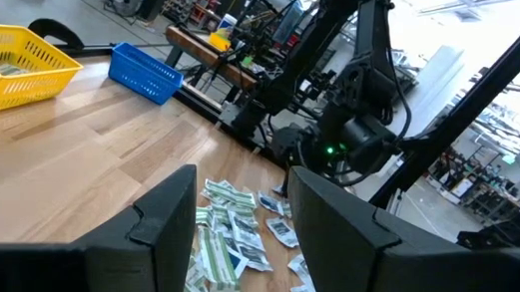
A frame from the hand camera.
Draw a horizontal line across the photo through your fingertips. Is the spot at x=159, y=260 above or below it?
below
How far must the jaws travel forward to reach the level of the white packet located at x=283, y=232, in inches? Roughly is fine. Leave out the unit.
12
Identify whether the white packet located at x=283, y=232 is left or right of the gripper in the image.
right
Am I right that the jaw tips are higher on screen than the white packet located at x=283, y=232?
yes
